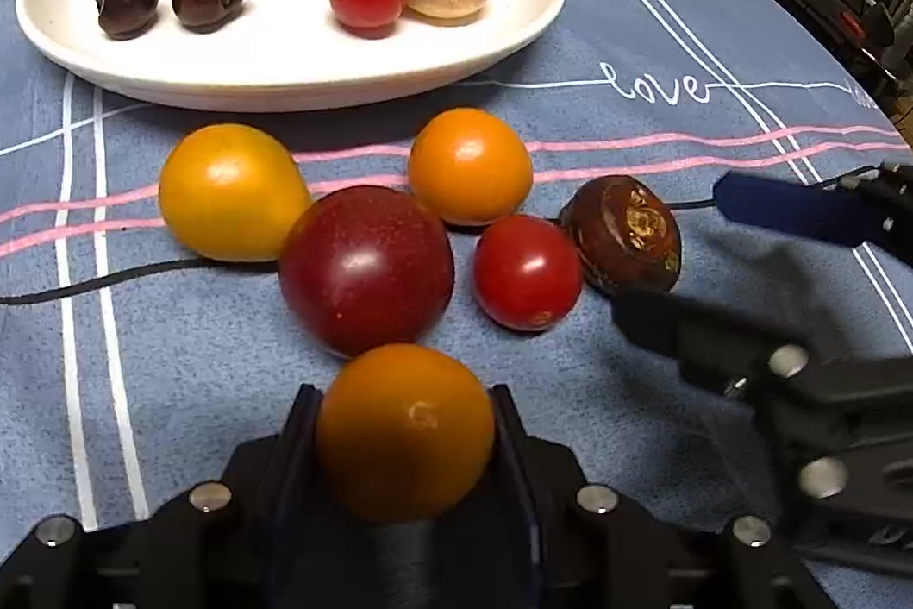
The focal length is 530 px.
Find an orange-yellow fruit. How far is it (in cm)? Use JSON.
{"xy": [403, 430], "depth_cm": 9.4}
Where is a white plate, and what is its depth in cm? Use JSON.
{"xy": [283, 55], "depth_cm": 19.3}
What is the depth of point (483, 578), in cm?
10.8
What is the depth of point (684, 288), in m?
0.16
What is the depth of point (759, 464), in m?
0.13
